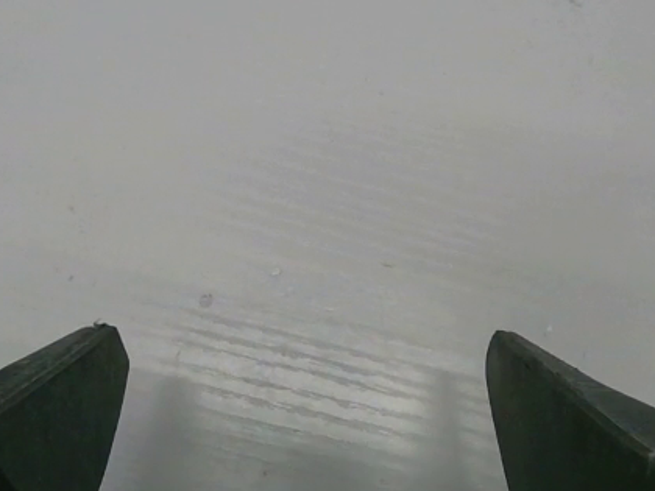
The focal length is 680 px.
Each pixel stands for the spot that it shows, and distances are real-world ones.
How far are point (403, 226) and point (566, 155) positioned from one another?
0.180 feet

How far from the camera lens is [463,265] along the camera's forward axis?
0.193 meters

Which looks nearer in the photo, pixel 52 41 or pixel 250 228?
pixel 250 228

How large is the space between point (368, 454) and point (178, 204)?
0.090 meters

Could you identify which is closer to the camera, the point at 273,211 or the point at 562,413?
the point at 562,413

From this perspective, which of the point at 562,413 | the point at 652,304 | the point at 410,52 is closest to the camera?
the point at 562,413

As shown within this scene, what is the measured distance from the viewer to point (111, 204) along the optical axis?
0.200m

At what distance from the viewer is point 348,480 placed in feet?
0.575

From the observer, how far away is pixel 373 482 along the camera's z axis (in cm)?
17.5

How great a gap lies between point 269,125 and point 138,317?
69 mm

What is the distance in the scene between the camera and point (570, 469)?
0.314 feet

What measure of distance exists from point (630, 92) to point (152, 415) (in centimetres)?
17.2

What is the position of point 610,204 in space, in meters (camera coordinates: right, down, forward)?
(0.083, -0.012, 0.199)

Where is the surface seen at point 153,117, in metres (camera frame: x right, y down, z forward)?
(-0.054, -0.039, 0.209)

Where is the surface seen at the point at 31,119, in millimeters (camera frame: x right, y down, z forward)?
(-91, -39, 209)

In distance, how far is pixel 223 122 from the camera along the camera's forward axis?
208 millimetres

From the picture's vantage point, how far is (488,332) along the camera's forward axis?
0.615 feet

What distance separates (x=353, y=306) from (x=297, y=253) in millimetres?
22

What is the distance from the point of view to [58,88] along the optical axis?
21.3cm

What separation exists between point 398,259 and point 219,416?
66mm

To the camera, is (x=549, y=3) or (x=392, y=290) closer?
(x=392, y=290)

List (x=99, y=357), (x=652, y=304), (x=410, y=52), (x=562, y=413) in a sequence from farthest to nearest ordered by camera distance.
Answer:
(x=410, y=52), (x=652, y=304), (x=99, y=357), (x=562, y=413)

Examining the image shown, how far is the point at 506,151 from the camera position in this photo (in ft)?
0.671
